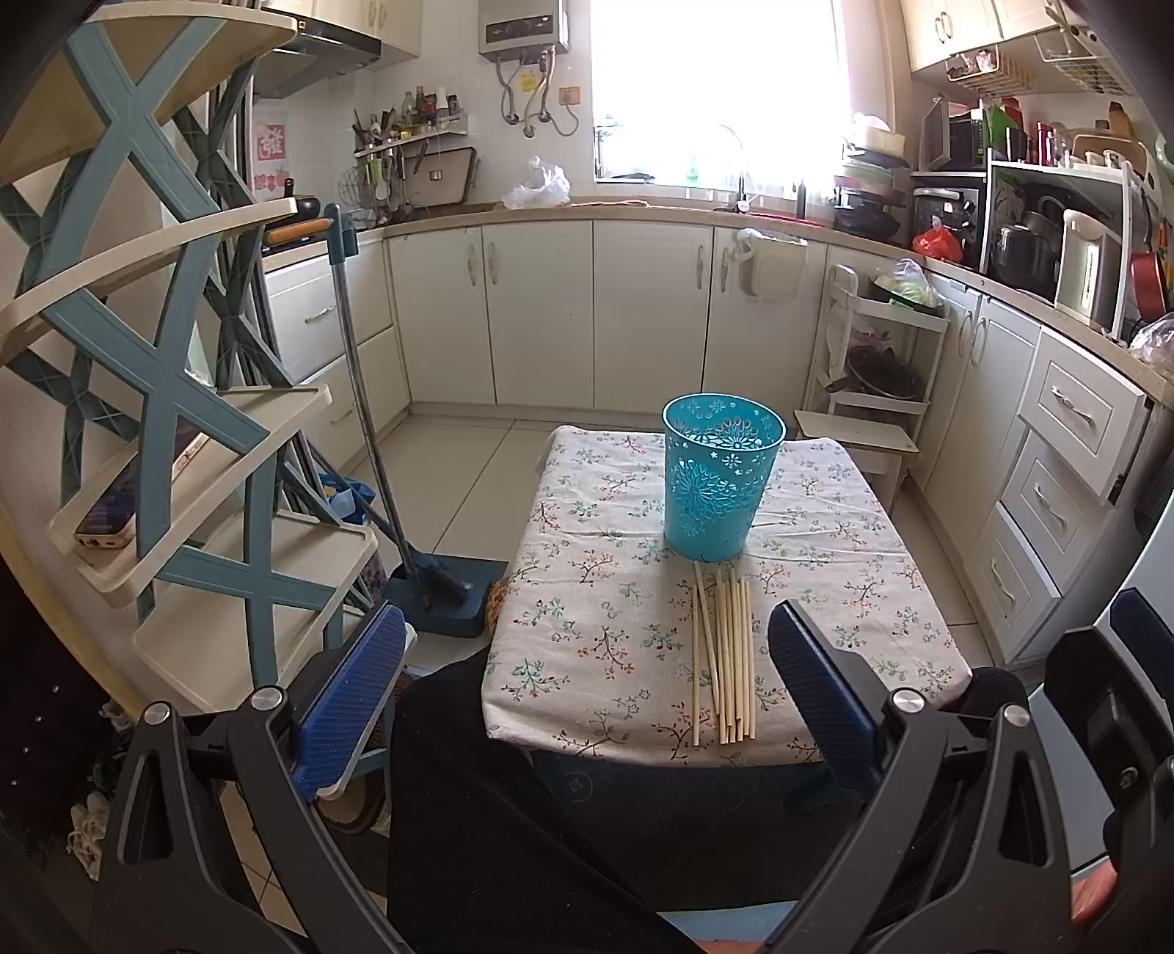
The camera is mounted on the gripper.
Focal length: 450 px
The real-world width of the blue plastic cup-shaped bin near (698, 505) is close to 4.3 in.
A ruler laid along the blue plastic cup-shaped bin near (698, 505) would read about 7.5 in.
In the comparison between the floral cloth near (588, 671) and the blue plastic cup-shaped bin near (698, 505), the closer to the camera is the floral cloth.
